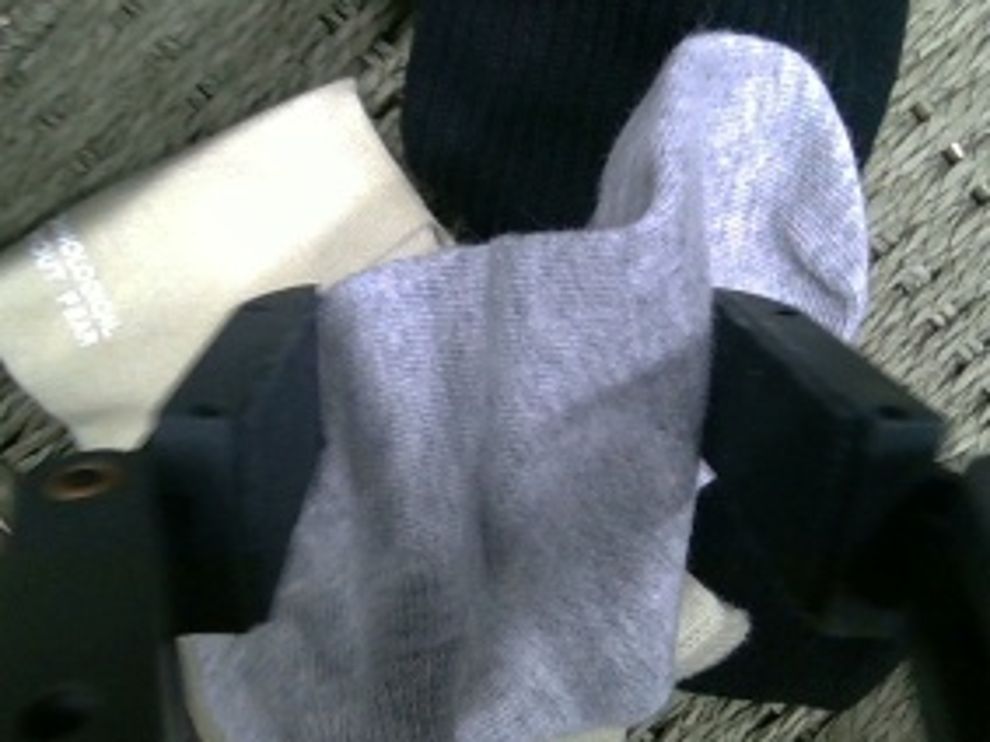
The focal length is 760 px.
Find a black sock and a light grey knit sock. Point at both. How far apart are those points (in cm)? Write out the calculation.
Black sock: pixel (561, 5), depth ≈ 12.3 cm
Light grey knit sock: pixel (463, 635), depth ≈ 10.8 cm
Difference in the image plane ≈ 9.8 cm
Depth difference = 12.3 - 10.8 = 1.5 cm
Distance = √(difference in the image plane² + depth difference²) = √(9.8² + 1.5²) = 9.9 cm
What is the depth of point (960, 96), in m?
0.15
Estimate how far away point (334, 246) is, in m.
0.13
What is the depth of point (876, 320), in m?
0.16
